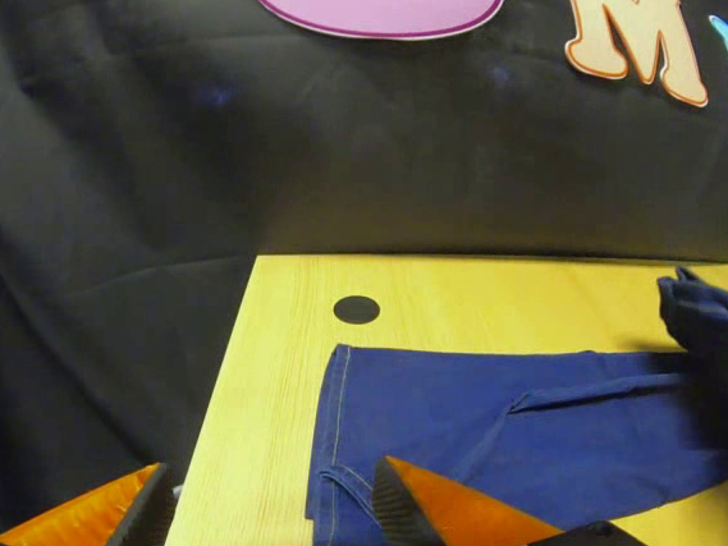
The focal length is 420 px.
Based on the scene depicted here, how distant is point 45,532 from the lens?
0.061m

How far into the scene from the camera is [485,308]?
0.492 meters

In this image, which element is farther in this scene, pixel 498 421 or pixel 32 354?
pixel 32 354

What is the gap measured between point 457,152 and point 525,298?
0.737 ft

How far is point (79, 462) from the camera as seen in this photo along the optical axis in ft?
1.737

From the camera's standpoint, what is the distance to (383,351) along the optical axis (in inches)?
16.24

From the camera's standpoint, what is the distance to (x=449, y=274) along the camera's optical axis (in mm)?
557

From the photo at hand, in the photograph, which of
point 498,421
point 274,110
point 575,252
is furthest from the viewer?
point 575,252

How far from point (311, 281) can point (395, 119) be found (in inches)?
10.10

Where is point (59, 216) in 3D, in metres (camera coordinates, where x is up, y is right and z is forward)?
(0.100, -0.412, 0.448)

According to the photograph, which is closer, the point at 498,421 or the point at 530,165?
the point at 498,421

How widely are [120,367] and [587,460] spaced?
699 mm

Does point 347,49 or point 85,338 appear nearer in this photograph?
point 347,49

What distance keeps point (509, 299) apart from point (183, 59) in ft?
1.674

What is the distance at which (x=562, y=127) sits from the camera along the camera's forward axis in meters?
0.460

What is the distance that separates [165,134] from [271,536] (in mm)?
487

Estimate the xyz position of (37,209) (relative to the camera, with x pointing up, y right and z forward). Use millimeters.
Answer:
(114, -442, 430)

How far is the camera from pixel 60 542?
0.195 feet

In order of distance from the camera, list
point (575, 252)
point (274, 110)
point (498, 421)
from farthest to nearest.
point (575, 252) > point (274, 110) > point (498, 421)

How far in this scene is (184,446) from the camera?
2.428ft

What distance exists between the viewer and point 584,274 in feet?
1.894

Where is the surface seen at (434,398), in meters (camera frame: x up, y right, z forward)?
(-0.127, 0.069, 0.357)

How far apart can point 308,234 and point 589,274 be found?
1.433 feet
